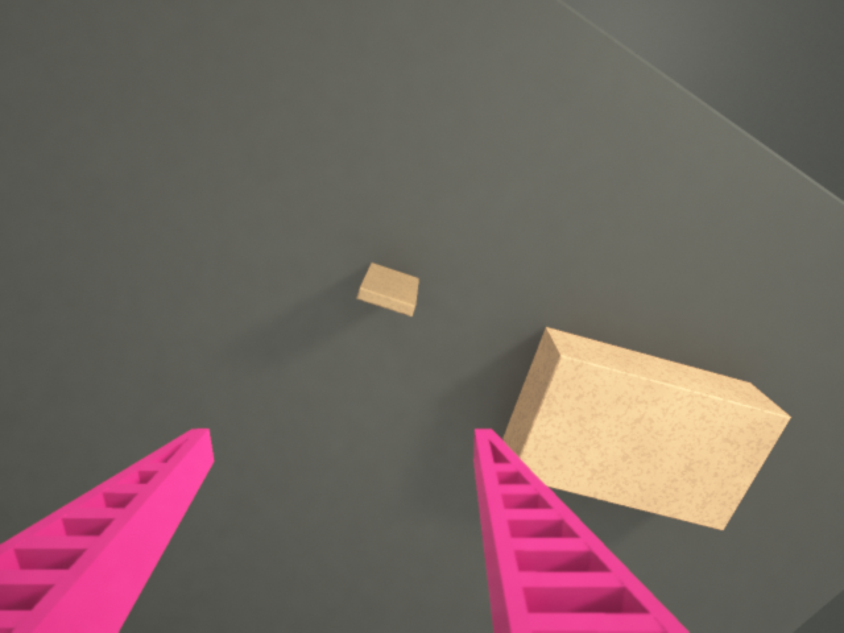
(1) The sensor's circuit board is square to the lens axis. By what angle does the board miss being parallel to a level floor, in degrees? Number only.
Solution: 20
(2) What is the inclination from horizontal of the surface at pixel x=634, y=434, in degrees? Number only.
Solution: 0
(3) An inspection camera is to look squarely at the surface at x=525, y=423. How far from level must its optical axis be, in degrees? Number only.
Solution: 1
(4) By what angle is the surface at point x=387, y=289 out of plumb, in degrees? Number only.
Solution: 1
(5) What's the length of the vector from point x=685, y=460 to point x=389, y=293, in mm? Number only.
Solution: 204
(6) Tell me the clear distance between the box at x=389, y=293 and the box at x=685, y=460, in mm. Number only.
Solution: 87
